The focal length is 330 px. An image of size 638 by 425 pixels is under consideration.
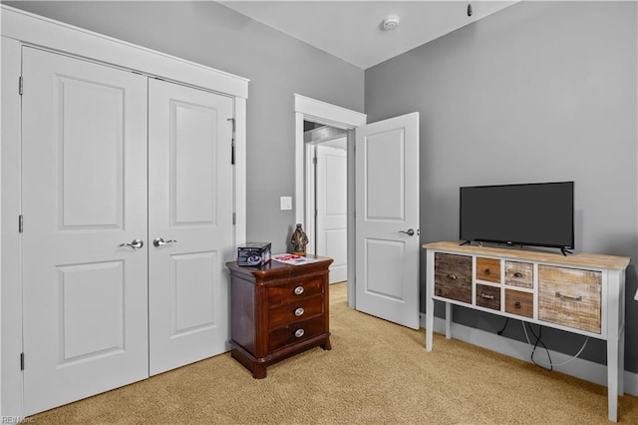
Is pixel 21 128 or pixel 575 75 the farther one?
pixel 575 75

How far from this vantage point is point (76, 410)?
1878mm

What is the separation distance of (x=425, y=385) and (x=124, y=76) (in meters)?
2.81

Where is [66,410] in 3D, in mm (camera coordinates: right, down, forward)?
(-1452, 1137, 1879)

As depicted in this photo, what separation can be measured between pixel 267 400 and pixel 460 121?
2.69 metres

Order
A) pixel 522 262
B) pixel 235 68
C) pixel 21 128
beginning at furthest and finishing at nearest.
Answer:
pixel 235 68, pixel 522 262, pixel 21 128

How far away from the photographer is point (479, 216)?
2.54 meters

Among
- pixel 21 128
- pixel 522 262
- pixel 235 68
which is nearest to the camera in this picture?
pixel 21 128

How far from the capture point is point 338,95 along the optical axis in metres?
3.49

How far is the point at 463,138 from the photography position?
2.92m

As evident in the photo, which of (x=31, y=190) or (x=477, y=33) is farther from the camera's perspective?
(x=477, y=33)

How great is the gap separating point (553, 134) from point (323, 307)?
2157 millimetres

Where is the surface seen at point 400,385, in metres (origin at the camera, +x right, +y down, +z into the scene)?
(0.53, 1.13, 2.14)

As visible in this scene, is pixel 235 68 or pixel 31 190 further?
pixel 235 68

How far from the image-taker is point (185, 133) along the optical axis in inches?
94.3

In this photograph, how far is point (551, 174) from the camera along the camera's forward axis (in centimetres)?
240

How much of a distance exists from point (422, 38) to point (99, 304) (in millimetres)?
3417

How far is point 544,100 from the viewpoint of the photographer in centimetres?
243

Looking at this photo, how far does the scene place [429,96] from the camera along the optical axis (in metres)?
3.17

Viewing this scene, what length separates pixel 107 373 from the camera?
6.80ft

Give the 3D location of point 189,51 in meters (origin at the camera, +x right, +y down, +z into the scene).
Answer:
(-0.96, -1.20, 2.44)

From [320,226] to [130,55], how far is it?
10.4 ft

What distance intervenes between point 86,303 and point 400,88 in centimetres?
326
